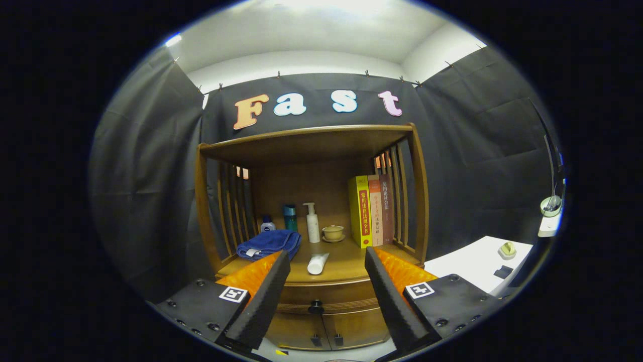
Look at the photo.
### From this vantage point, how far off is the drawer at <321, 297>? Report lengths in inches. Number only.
13

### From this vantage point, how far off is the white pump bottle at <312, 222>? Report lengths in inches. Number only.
28

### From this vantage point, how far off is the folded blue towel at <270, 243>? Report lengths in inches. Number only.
20

